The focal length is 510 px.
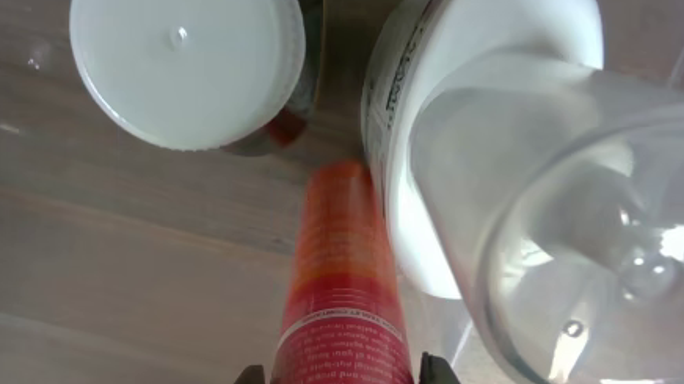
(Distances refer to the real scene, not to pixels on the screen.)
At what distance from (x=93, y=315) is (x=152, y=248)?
0.044m

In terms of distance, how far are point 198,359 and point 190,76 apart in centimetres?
18.0

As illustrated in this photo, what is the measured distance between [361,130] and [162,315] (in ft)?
0.377

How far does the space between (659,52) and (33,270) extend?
0.250 meters

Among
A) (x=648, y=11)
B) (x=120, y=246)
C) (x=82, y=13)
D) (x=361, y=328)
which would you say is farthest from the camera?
(x=120, y=246)

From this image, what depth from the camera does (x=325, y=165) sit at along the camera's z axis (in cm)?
18.4

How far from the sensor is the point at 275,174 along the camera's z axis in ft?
0.627

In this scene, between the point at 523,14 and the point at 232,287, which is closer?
the point at 523,14

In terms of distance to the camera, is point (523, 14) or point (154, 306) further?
point (154, 306)

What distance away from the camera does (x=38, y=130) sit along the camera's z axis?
0.186 meters

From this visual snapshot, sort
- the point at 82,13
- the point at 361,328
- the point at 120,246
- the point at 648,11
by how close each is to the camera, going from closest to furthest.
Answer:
the point at 82,13 → the point at 361,328 → the point at 648,11 → the point at 120,246

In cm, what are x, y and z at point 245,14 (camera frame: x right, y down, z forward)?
(-1.2, -2.3, 6.5)

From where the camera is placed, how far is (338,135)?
0.612 feet

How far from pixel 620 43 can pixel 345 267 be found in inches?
5.21

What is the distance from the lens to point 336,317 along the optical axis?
94mm

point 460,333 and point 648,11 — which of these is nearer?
point 648,11

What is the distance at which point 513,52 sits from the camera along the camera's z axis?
0.079 meters

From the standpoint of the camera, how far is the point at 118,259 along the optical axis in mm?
202

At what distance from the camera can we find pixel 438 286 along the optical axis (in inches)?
3.71

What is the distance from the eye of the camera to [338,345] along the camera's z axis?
86 millimetres

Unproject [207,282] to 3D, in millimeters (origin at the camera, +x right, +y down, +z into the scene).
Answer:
(-55, 37, 205)

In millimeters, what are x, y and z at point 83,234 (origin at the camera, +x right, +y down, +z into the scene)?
(-104, 17, 199)

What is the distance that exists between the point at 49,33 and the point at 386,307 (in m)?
0.156
